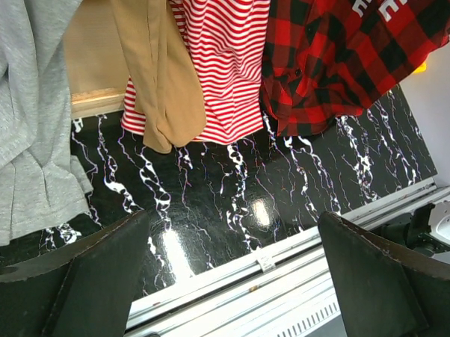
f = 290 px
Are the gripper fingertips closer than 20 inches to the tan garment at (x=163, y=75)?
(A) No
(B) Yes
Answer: B
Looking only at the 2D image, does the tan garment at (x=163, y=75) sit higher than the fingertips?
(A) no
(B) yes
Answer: B
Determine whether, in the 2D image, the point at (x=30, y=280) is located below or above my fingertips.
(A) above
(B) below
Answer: B
